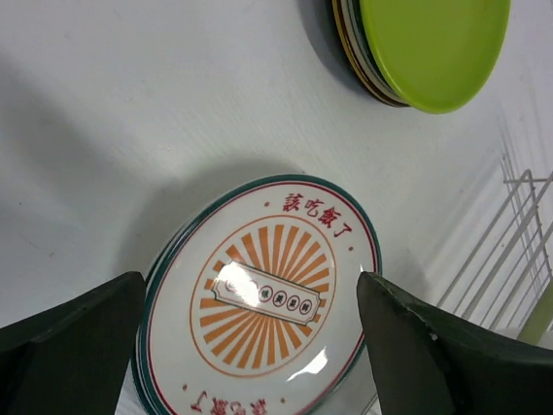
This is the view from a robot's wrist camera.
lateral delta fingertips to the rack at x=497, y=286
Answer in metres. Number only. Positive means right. 0.279
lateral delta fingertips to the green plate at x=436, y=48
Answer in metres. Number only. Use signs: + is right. 0.127
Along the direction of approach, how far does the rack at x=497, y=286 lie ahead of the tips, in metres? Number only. 0.146
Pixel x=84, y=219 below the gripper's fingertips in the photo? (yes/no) no
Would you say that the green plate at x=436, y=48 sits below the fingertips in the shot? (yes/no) no
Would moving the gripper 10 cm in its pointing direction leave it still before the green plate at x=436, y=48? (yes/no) yes
